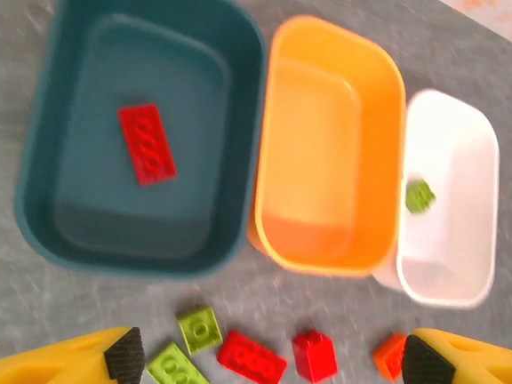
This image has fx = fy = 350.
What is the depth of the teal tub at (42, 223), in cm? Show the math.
Physical span ≈ 16.3 cm
Edge pixels: (31, 118), (256, 150)
Span in pixels = sqrt((256 - 31)^2 + (150 - 118)^2) = 227 px
Depth = focal length * physical span / span in pixels = 350 * 16.3 / 227 = 25.1 cm
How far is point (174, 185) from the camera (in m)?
0.331
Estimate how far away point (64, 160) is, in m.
0.292
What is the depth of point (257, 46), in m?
0.314
